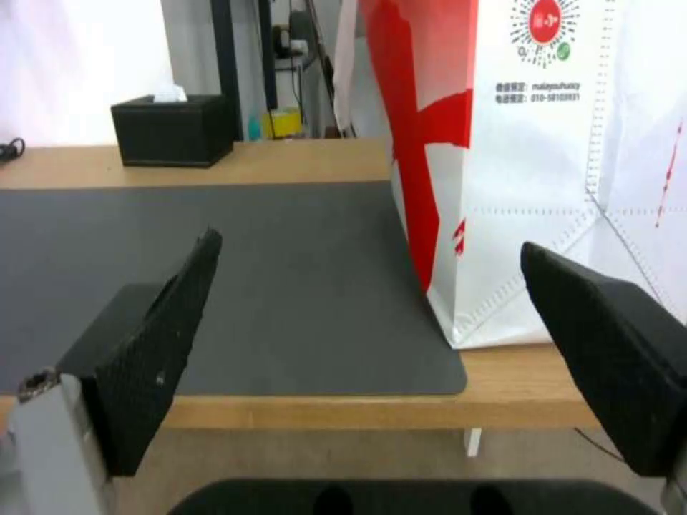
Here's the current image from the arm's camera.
The bag at (x=514, y=179) vs the spot at (x=328, y=214): is the first one nearer the camera? Write 1 for yes and 0 for no.
1

The spot at (x=118, y=138) vs the spot at (x=94, y=219): is the first one nearer the camera? Write 1 for yes and 0 for no.
0

The spot at (x=402, y=110) vs the spot at (x=314, y=104): is the first one nearer the camera? Write 1 for yes and 0 for no.
1

What's the distance to the spot at (x=673, y=270) from the camera position? Report lengths in inches. Roughly is fine. Answer in a sentence.
It's 10 in away.

Between the bag at (x=514, y=179) and the spot at (x=402, y=110), how far is it? Report lengths in inches. Roughly is fine. Tell me briefly.
Approximately 4 in.

Work out how far the spot at (x=441, y=179) is from the camera's viewpoint. Report lengths in inches. Roughly is fine. Tell me briefly.
10 in, roughly.

